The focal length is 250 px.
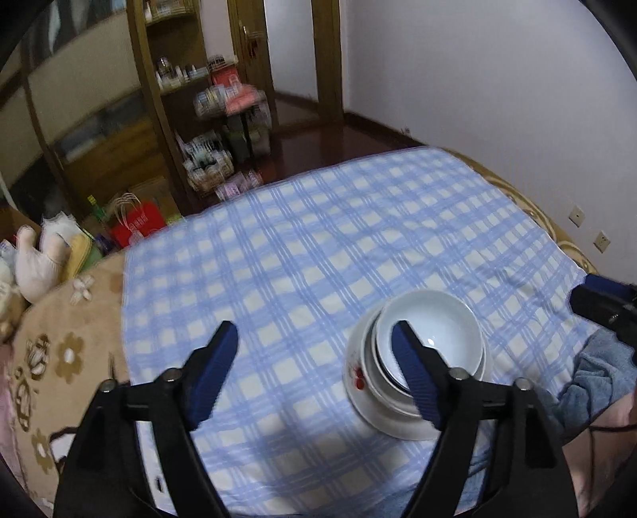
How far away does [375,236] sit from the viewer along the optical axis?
40.7 centimetres

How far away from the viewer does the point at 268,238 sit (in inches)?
16.84

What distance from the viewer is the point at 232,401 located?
0.258 metres

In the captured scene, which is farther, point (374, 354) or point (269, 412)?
point (269, 412)

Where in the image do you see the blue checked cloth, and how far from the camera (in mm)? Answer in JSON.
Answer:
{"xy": [299, 238], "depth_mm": 417}

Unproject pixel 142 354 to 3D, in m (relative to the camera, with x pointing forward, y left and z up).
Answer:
(0.287, 0.266, -0.145)

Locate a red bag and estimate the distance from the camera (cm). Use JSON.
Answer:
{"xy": [137, 222], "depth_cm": 79.7}

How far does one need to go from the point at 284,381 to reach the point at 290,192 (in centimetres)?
37.3

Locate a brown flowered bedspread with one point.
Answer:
(52, 358)

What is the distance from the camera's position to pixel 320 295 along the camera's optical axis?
348mm

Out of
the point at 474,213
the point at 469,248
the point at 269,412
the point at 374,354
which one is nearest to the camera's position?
the point at 374,354

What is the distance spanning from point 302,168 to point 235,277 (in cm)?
125.7

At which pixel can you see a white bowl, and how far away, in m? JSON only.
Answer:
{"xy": [438, 323], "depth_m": 0.235}

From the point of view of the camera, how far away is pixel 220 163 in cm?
117.8

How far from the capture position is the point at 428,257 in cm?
36.8

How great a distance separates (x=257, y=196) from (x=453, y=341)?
447 mm

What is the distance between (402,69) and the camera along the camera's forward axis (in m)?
1.251

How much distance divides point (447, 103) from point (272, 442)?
5.658 feet

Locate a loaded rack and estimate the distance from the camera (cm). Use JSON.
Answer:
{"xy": [231, 119], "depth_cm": 133.1}

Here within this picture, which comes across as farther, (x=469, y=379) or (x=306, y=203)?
(x=306, y=203)

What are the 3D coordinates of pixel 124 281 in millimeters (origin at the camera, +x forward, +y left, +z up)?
(383, 387, -43)

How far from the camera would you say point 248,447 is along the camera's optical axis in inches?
8.51

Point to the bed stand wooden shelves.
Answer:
[179, 48]
